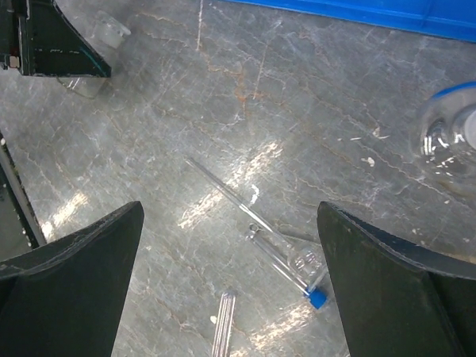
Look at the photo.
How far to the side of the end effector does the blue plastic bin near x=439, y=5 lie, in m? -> right: 0.152 m
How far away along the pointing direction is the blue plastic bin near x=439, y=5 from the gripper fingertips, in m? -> 0.151 m
